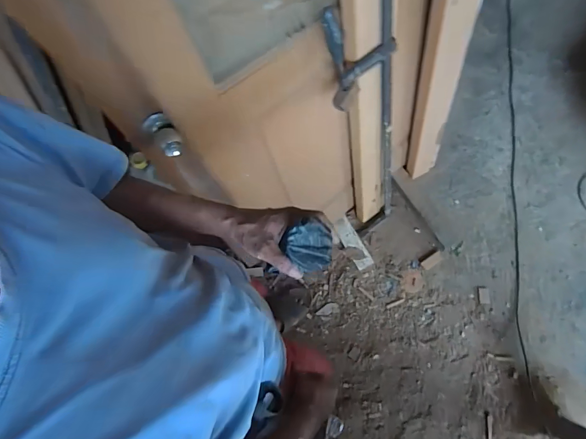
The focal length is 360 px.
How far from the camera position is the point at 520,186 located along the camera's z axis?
154.2 centimetres

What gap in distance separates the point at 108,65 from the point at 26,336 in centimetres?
56.3

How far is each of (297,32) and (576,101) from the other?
1.585 m

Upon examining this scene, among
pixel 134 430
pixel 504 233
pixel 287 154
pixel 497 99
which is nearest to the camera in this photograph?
pixel 134 430

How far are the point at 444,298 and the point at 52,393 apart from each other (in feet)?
4.617

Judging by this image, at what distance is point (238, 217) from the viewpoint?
51.0cm

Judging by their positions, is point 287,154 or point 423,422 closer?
point 287,154

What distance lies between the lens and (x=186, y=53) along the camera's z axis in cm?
65.9

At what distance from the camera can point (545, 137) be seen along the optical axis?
5.141ft

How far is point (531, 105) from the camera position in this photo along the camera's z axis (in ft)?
5.409

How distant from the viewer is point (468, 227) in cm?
146.7

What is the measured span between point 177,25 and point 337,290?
1062 mm

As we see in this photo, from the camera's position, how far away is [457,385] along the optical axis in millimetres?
1272

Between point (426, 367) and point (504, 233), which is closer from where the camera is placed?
point (426, 367)

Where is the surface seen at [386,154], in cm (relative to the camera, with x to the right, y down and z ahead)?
(30.3, -20.7, 113.1)

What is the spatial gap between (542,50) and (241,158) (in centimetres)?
174.8

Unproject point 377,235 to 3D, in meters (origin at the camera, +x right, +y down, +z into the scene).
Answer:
(0.359, 0.067, 1.489)

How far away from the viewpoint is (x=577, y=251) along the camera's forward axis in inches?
54.49

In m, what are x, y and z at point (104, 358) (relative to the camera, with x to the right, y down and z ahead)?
(-0.121, 0.091, 0.248)

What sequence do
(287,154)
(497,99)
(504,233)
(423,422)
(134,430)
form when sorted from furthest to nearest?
1. (497,99)
2. (504,233)
3. (423,422)
4. (287,154)
5. (134,430)

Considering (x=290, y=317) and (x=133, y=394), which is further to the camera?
(x=290, y=317)

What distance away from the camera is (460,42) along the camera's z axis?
3.004 ft

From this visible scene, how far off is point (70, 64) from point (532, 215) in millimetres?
1676
